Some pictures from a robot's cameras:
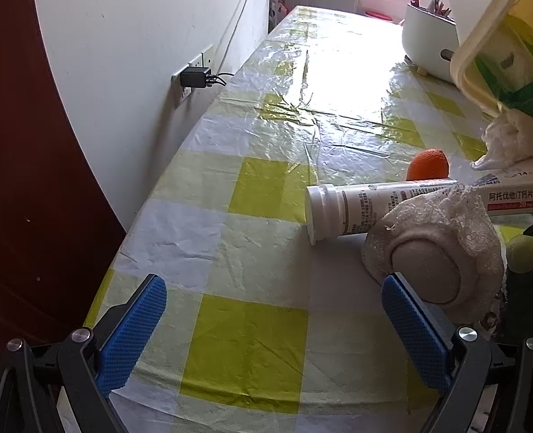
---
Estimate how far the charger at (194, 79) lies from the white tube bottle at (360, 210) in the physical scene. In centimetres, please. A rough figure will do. 58 centimetres
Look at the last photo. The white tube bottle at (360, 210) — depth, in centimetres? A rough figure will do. 14 centimetres
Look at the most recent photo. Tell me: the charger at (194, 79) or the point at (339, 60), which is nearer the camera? The point at (339, 60)
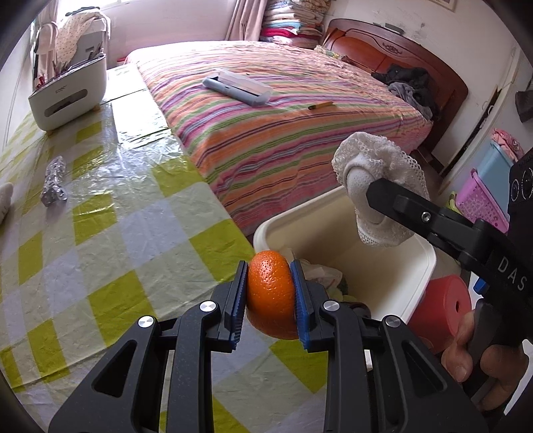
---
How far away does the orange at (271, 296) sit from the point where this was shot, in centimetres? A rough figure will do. 9 centimetres
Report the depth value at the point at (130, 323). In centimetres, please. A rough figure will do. 12 centimetres
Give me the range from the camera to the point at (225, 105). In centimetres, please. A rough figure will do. 32 centimetres
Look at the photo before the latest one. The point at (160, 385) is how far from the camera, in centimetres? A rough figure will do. 11 centimetres
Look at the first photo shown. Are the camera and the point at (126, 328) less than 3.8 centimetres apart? No
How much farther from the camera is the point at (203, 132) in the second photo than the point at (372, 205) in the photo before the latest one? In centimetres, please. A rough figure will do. 14 centimetres
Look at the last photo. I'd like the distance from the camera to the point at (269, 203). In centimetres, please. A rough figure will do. 45 centimetres
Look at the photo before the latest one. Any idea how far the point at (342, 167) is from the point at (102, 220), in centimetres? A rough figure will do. 22 centimetres
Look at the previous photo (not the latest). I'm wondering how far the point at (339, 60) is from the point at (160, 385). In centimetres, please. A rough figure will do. 44 centimetres
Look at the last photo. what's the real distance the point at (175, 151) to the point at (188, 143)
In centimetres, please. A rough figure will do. 6 centimetres
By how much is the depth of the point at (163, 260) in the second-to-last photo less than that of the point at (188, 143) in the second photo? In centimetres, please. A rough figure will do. 14 centimetres
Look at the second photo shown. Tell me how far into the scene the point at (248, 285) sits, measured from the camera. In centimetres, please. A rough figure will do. 10 centimetres
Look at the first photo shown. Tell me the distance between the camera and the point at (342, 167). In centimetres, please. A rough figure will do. 21 centimetres
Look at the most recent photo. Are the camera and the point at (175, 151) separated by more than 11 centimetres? Yes
